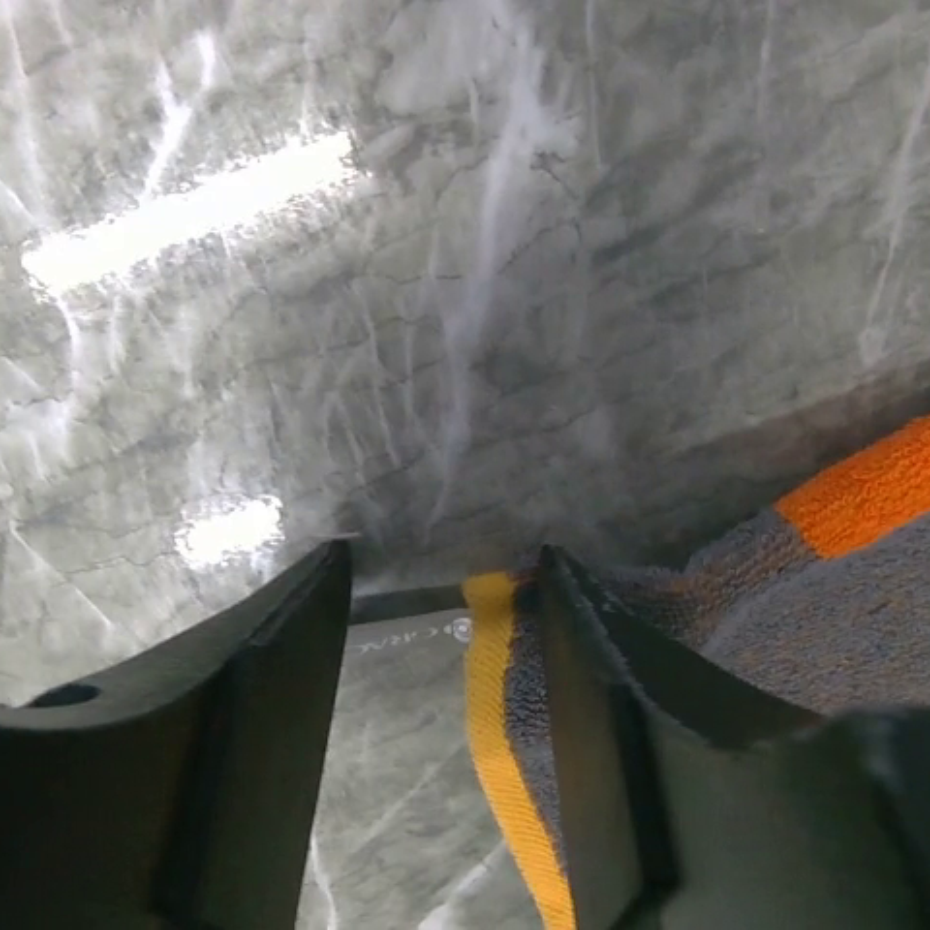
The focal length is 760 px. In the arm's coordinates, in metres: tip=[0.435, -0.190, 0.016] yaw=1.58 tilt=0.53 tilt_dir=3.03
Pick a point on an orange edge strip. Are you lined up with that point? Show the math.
Orange edge strip: pixel (489, 591)
Spot straight below the gripper: (441, 550)
Error right in the picture ≈ 0.010 m
Error up in the picture ≈ -0.010 m
Picture right, in the arm's axes = (cos(yaw), sin(yaw)) = (cos(1.58), sin(1.58)) = (-0.009, 1.000)
Picture up, in the arm's axes = (-sin(yaw), cos(yaw)) = (-1.000, -0.009)
Move = error right * picture right + error up * picture up = 0.010 * (-0.009, 1.000) + (-0.010) * (-1.000, -0.009) = (0.010, 0.010) m
Target = tip + move = (0.435, -0.190) + (0.010, 0.010) = (0.445, -0.180) m
Distance to move = sqrt(0.010^2 + 0.010^2) = 0.014 m
Lined up (within 0.02 m)? 0.014 < 0.02, so yes
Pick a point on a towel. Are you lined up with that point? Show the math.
Towel: pixel (921, 576)
Spot straight below the gripper: (441, 550)
Error right in the picture ≈ 0.101 m
Error up in the picture ≈ -0.008 m
Picture right, in the arm's axes = (cos(yaw), sin(yaw)) = (cos(1.58), sin(1.58)) = (-0.009, 1.000)
Picture up, in the arm's axes = (-sin(yaw), cos(yaw)) = (-1.000, -0.009)
Move = error right * picture right + error up * picture up = 0.101 * (-0.009, 1.000) + (-0.008) * (-1.000, -0.009) = (0.007, 0.101) m
Target = tip + move = (0.435, -0.190) + (0.007, 0.101) = (0.442, -0.089) m
Distance to move = sqrt(0.007^2 + 0.101^2) = 0.101 m
Lined up (within 0.02 m)? 0.101 >= 0.02, so no
